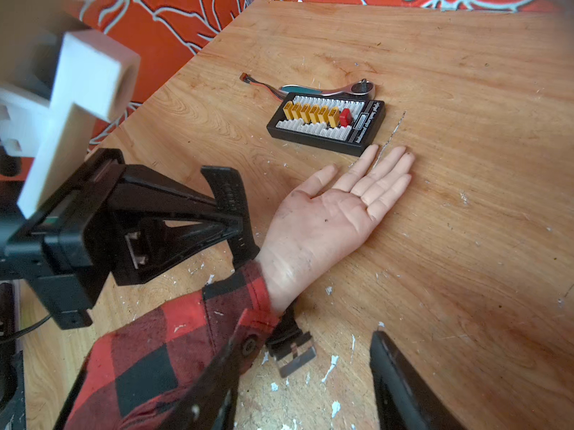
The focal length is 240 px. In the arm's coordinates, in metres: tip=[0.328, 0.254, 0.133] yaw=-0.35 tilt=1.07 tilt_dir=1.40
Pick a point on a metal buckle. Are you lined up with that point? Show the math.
Metal buckle: at (292, 351)
Where the gripper would land if lowered straight down: (354, 363)
Gap right in the image ≈ -0.051 m
Gap up in the image ≈ 0.009 m
Image right, in the arm's axes = (cos(yaw), sin(yaw)) = (cos(-0.35), sin(-0.35)) = (0.939, -0.343)
Image up, in the arm's axes = (-sin(yaw), cos(yaw)) = (0.343, 0.939)
Move = gap right × image right + gap up × image up = -0.051 × (0.939, -0.343) + 0.009 × (0.343, 0.939) = (-0.045, 0.026) m
Goal = tip + move = (0.328, 0.254) + (-0.045, 0.026) = (0.283, 0.280) m
Distance to move = √((-0.045)² + 0.026²) = 0.052 m
Lined up (within 0.02 m)? 0.052 ≥ 0.02, so no
